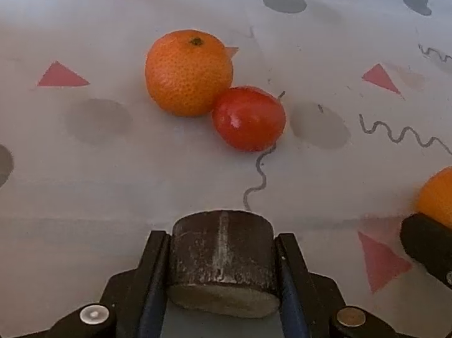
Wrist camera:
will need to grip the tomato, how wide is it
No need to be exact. 3 cm.
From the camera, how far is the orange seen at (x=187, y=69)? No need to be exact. 15 cm.
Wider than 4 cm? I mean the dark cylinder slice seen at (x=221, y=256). No.
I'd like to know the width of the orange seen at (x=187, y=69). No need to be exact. 4 cm.
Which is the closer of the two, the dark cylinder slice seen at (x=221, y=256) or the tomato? The dark cylinder slice.
